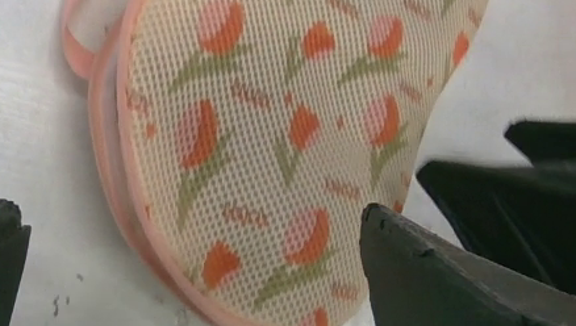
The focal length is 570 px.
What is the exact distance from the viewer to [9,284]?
0.130 m

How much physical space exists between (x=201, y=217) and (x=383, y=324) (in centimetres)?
11.3

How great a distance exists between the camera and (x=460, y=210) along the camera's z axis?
0.258 metres

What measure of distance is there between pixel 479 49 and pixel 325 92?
174 millimetres

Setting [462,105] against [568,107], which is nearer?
[462,105]

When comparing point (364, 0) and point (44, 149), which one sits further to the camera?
point (364, 0)

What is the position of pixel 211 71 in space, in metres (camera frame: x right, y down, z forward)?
(-0.032, -0.038, 0.235)

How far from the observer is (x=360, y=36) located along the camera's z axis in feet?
0.954

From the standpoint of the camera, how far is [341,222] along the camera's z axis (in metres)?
0.268

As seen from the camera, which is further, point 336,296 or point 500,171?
point 336,296

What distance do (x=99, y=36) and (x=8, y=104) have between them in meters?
0.054

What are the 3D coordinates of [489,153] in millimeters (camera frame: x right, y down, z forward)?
(135, -7, 408)

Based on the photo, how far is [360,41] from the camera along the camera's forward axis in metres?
0.291

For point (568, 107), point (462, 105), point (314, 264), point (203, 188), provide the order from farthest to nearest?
point (568, 107) > point (462, 105) > point (314, 264) > point (203, 188)

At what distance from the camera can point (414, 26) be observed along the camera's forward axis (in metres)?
0.317

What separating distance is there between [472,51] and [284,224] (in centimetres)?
22.5

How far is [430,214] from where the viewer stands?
14.52 inches

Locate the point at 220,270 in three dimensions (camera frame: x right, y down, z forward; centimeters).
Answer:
(-2.8, 4.4, 23.3)

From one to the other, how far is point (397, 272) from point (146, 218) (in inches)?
4.44

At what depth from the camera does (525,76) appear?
43.4cm

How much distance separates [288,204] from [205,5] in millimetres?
92

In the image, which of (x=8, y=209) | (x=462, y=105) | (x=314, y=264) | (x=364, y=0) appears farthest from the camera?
(x=462, y=105)

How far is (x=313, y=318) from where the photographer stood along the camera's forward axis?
0.252 meters
